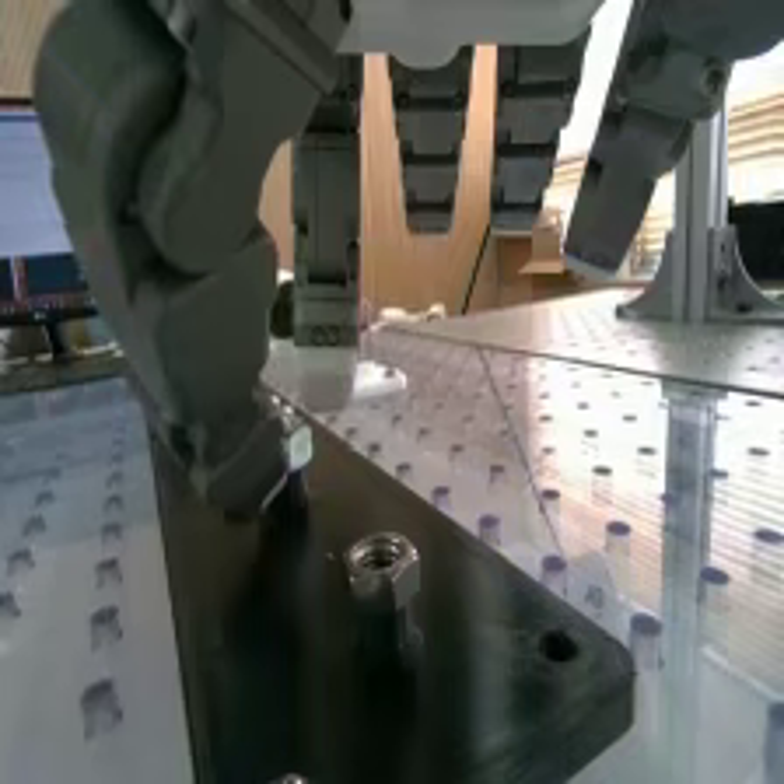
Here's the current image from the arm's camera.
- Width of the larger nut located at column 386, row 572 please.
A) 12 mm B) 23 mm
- A
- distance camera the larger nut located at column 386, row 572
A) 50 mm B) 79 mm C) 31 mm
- B
